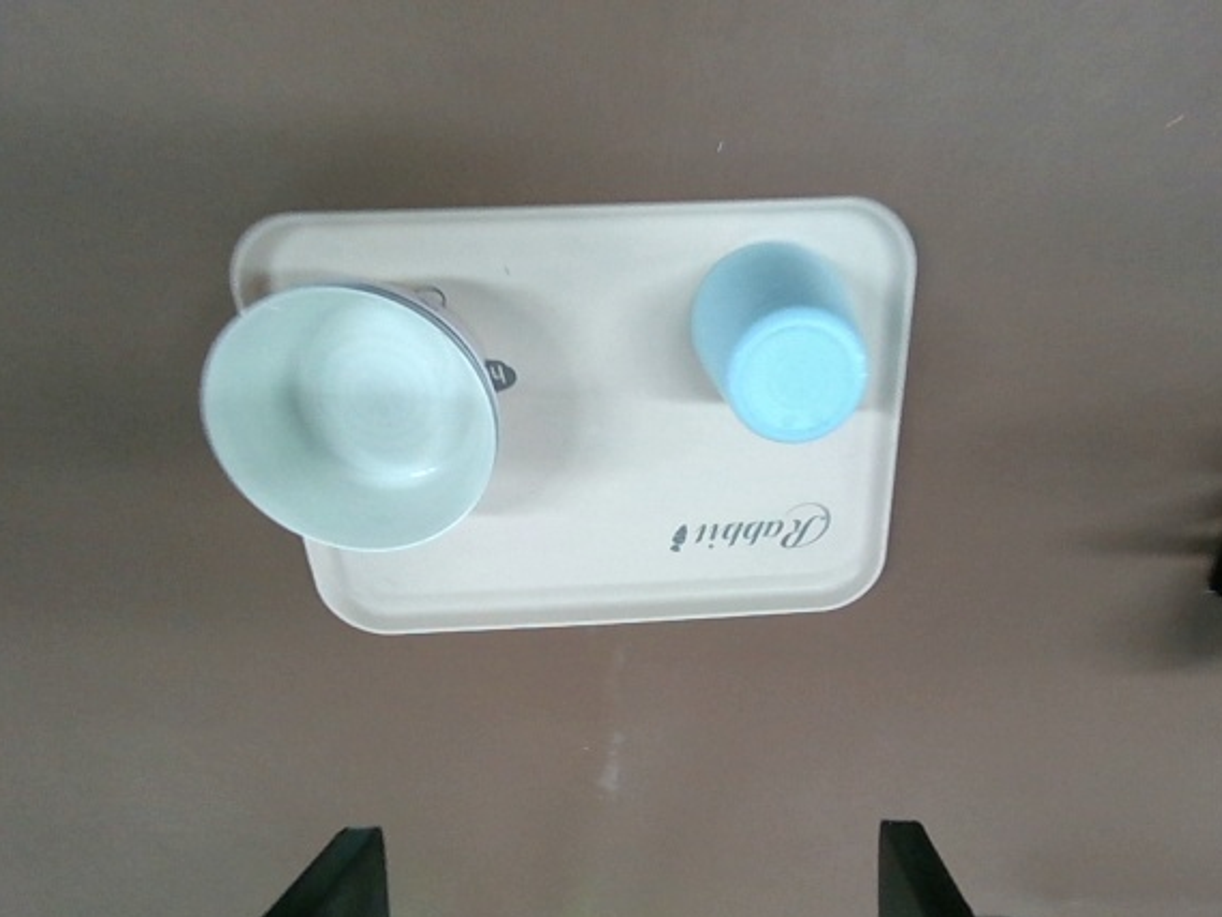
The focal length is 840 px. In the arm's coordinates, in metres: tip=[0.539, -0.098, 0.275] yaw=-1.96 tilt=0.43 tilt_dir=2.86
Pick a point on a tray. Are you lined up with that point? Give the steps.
Tray: pixel (636, 505)
Going straight down, the gripper lands at: (636, 369)
Offset right in the picture ≈ -0.003 m
Offset up in the picture ≈ -0.075 m
Picture right, in the arm's axes = (cos(yaw), sin(yaw)) = (cos(-1.96), sin(-1.96)) = (-0.379, -0.925)
Picture up, in the arm's axes = (-sin(yaw), cos(yaw)) = (0.925, -0.379)
Move = offset right × picture right + offset up × picture up = -0.003 × (-0.379, -0.925) + (-0.075) × (0.925, -0.379) = (-0.068, 0.031) m
New position = tip + move = (0.539, -0.098) + (-0.068, 0.031) = (0.471, -0.067) m
Distance to move = √((-0.068)² + 0.031²) = 0.075 m
Lined up (within 0.02 m)? 0.075 ≥ 0.02, so no
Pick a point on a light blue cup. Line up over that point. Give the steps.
Light blue cup: pixel (780, 348)
Going straight down, the gripper lands at: (636, 369)
Offset right in the picture ≈ 0.057 m
Offset up in the picture ≈ 0.035 m
Picture right, in the arm's axes = (cos(yaw), sin(yaw)) = (cos(-1.96), sin(-1.96)) = (-0.379, -0.925)
Picture up, in the arm's axes = (-sin(yaw), cos(yaw)) = (0.925, -0.379)
Move = offset right × picture right + offset up × picture up = 0.057 × (-0.379, -0.925) + 0.035 × (0.925, -0.379) = (0.011, -0.066) m
New position = tip + move = (0.539, -0.098) + (0.011, -0.066) = (0.550, -0.164) m
Distance to move = √(0.011² + (-0.066)²) = 0.067 m
Lined up to begin with (within 0.02 m)? 0.067 ≥ 0.02, so no
